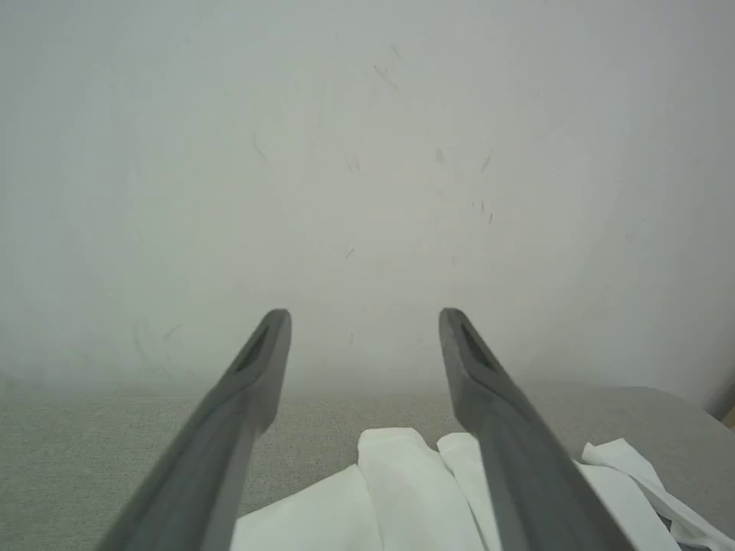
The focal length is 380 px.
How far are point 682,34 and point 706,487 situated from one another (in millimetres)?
530

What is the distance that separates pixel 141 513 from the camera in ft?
0.180

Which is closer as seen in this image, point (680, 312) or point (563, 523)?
point (563, 523)

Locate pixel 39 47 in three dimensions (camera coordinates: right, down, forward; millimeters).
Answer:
(-275, -191, 302)

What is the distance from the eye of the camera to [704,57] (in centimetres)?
45.1

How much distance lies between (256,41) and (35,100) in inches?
7.85

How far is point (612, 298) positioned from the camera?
62.3 centimetres

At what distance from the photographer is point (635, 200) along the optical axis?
53.3 cm

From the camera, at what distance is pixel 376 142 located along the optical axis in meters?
0.407

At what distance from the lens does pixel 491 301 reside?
0.558 metres

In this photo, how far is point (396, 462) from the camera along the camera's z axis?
1.009 feet

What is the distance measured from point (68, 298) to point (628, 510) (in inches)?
22.75

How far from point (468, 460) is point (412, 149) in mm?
316

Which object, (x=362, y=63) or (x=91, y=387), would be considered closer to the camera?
(x=362, y=63)

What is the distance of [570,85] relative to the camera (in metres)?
0.427

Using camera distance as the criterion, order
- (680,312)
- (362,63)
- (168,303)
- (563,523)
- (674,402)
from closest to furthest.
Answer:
(563,523), (362,63), (168,303), (674,402), (680,312)

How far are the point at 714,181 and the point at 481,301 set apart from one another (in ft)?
1.379

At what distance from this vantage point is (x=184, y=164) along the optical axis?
0.373 meters

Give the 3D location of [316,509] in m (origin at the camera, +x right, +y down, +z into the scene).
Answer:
(-0.036, 0.165, 0.268)

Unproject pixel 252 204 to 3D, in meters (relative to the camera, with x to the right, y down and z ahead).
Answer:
(-0.124, -0.076, 0.407)

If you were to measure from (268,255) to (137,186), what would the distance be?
14.7 cm

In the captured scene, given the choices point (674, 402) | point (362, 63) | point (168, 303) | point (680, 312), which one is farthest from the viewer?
point (680, 312)

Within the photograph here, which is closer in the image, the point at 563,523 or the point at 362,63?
the point at 563,523
